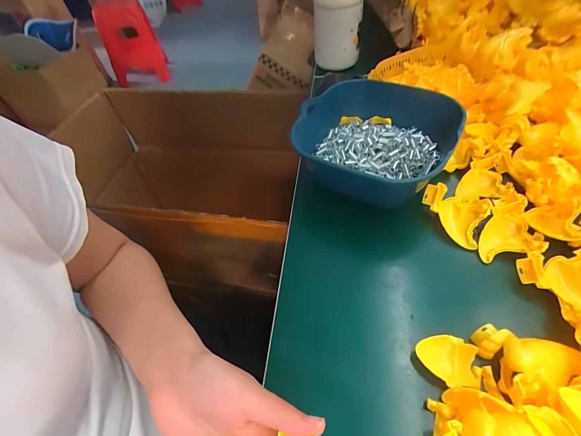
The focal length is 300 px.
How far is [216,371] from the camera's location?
21.4 cm

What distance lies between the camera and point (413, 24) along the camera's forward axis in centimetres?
51.1

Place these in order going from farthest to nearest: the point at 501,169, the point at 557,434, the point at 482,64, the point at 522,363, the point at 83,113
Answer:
the point at 83,113, the point at 482,64, the point at 501,169, the point at 522,363, the point at 557,434

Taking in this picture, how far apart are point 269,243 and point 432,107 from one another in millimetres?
279

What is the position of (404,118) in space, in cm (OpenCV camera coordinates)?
(15.3, -13.4, 40.7)

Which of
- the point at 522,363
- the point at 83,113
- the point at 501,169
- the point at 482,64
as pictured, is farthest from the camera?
the point at 83,113

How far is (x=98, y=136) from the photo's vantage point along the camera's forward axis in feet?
2.532

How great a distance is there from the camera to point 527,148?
0.380 metres

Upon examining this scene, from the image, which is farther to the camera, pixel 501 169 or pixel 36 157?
pixel 501 169

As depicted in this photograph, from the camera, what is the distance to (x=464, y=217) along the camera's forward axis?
0.337 metres

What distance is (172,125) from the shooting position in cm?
80.1

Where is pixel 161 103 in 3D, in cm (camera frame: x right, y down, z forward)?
(-32.0, -28.3, 75.1)

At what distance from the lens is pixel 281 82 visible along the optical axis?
35.56 inches

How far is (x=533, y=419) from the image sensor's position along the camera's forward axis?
18.4cm

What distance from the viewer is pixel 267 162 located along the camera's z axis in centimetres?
86.0

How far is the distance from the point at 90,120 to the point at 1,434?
0.760 m

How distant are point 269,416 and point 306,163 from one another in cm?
23.9

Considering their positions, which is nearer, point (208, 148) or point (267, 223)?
point (267, 223)

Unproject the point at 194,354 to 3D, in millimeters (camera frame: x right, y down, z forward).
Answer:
(-71, 100, 222)

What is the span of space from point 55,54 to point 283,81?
1.301 meters

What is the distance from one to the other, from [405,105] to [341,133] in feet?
0.294

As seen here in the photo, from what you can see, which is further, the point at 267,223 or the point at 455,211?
the point at 267,223

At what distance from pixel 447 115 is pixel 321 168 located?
0.176 meters
